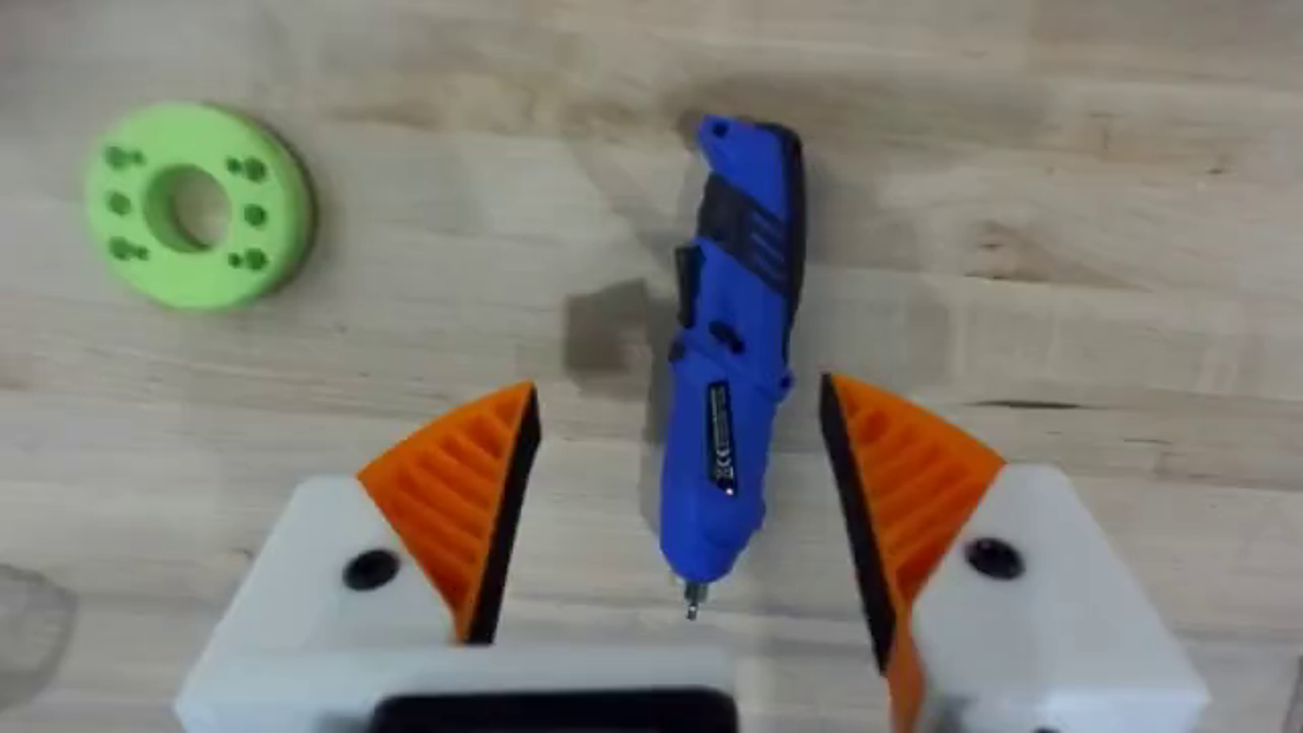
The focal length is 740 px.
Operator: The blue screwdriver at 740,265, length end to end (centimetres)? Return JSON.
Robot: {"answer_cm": 19.3}
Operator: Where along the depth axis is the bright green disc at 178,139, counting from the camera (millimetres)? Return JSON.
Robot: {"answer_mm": 308}
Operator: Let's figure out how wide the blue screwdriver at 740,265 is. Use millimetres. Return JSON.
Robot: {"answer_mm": 50}
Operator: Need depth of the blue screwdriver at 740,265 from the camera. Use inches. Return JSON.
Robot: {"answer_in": 11.9}
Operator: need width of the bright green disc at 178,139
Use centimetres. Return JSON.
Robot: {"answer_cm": 9.1}
